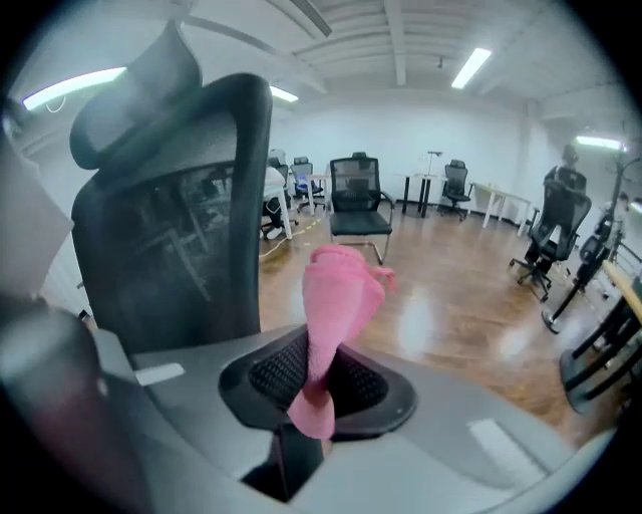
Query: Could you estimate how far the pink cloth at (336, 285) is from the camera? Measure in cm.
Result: 8.7 centimeters
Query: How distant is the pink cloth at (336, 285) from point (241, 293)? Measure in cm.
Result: 8.3 centimeters
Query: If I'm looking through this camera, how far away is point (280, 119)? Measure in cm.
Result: 336.6 centimeters
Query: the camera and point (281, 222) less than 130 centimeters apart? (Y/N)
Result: N
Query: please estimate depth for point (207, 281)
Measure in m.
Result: 0.104 meters
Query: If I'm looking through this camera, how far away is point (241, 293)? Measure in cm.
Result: 11.7 centimeters
